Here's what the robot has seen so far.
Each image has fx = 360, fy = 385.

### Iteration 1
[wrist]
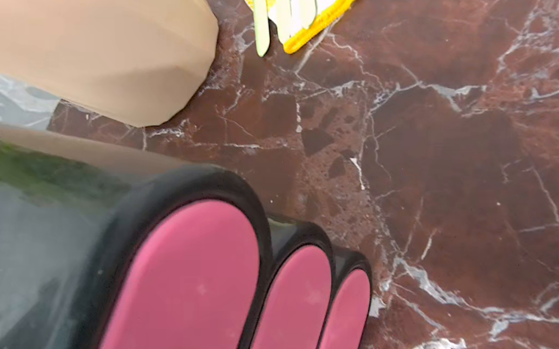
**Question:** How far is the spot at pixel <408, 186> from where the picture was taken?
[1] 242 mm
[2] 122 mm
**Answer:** [1]


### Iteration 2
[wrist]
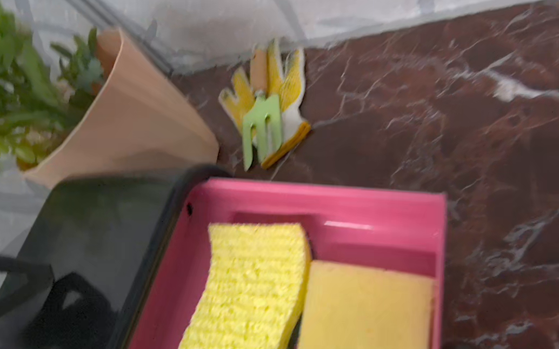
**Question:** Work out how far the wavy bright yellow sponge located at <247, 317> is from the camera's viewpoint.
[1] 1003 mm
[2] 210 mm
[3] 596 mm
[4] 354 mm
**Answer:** [2]

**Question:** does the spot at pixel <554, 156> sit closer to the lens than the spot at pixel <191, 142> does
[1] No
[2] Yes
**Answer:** [2]

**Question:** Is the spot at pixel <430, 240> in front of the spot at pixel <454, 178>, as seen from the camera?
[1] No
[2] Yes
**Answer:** [2]

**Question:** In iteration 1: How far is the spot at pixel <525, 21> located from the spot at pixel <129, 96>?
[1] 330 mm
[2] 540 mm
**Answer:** [1]


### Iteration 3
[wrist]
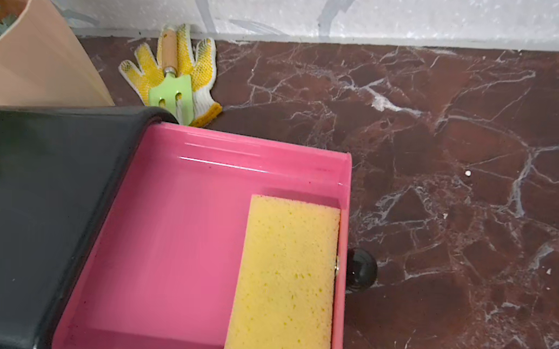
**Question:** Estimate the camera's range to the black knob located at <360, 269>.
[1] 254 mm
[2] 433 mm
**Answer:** [1]


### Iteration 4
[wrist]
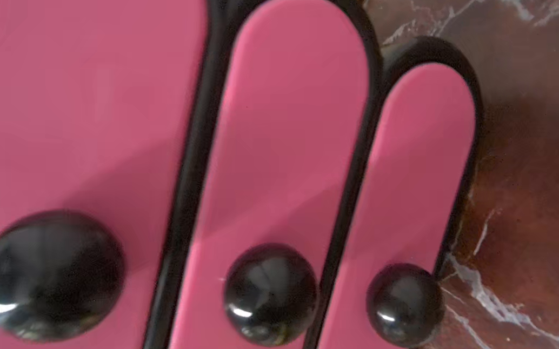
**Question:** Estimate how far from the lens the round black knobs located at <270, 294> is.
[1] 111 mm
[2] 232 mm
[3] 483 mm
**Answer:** [1]

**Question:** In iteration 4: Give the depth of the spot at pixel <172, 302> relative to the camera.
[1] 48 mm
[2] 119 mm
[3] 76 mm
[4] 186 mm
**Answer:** [2]

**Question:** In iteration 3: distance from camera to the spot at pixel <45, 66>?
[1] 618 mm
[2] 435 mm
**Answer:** [2]

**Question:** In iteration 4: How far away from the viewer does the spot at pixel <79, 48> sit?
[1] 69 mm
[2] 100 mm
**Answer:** [2]

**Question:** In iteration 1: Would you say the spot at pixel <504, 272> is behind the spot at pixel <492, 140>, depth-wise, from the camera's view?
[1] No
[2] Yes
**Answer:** [1]

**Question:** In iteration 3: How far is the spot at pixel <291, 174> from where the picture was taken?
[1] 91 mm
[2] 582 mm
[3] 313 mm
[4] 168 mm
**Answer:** [3]

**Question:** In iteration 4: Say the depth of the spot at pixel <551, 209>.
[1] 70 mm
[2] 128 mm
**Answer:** [2]

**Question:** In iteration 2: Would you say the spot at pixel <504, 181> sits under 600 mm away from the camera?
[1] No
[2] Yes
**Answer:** [2]

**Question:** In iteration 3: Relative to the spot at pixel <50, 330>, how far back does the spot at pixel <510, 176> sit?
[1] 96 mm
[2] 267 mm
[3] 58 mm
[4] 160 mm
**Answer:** [4]

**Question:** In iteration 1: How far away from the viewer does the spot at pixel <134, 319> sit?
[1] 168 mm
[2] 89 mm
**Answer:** [2]

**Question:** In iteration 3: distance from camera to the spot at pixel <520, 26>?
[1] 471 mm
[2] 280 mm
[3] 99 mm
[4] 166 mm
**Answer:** [1]

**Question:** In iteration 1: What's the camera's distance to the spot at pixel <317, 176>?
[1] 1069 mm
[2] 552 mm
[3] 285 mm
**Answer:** [3]

